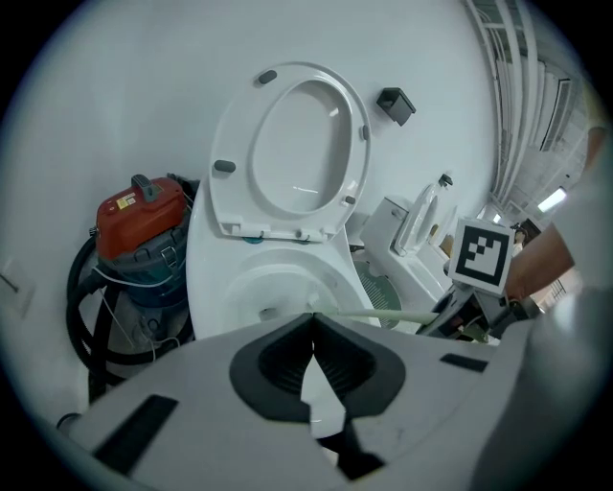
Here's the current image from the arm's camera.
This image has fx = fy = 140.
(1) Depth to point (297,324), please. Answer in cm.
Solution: 8.7 cm
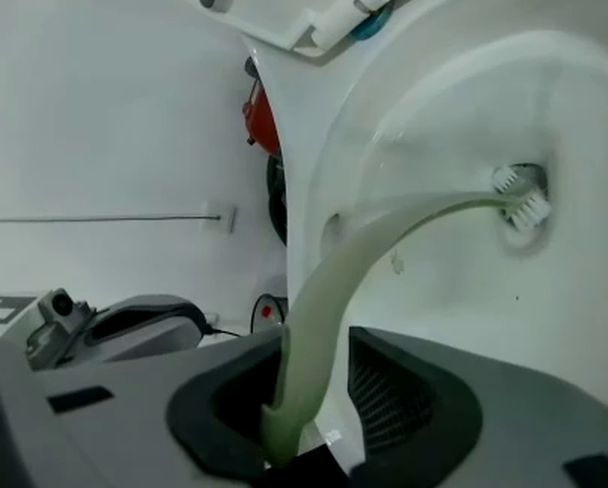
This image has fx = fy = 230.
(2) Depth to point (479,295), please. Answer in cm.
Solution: 19.9 cm
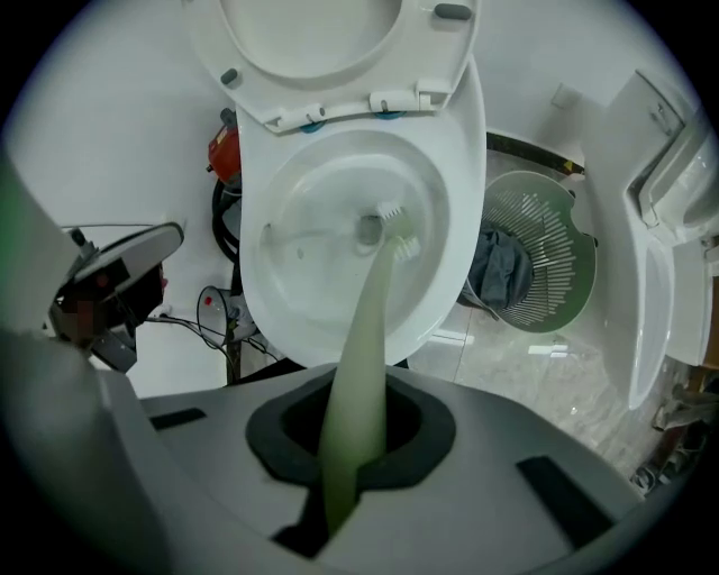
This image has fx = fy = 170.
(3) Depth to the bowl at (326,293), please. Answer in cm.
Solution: 34.1 cm
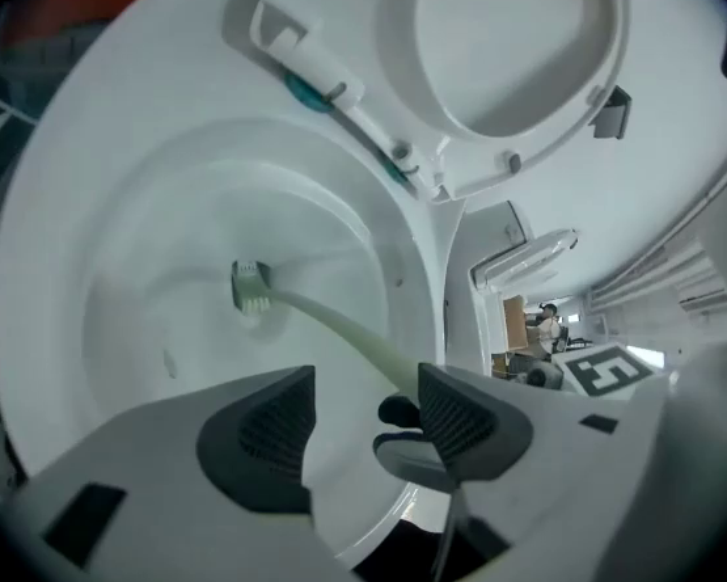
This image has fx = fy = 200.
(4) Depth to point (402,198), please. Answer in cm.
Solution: 24.1 cm
